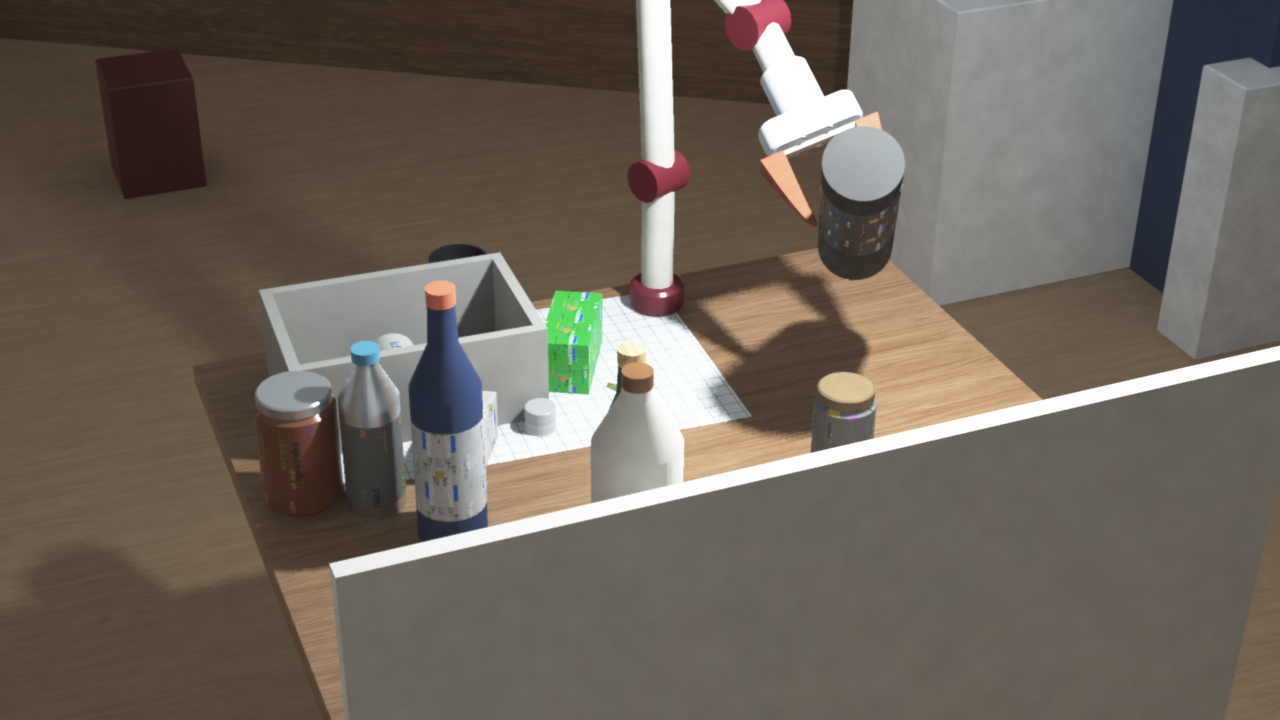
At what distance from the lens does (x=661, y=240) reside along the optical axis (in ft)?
7.788

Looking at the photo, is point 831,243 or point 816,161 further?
point 816,161

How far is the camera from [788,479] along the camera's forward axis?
1625 millimetres

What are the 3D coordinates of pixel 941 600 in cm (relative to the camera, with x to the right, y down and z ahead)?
(28.9, 23.0, 177.7)

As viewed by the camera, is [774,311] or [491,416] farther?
[774,311]

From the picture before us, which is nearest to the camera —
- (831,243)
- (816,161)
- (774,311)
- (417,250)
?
(831,243)

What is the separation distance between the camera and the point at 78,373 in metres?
3.797

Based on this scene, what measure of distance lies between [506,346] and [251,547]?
1.320m

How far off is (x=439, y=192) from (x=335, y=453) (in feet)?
8.419

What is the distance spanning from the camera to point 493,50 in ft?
16.699

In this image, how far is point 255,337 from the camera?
12.883 feet

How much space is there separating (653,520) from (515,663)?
174mm

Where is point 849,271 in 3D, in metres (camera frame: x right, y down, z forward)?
(0.244, -0.103, 2.160)

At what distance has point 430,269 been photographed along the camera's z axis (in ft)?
7.462

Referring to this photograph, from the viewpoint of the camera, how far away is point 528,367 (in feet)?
7.114

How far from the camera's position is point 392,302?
7.478 ft

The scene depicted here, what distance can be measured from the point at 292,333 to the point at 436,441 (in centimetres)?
42.0
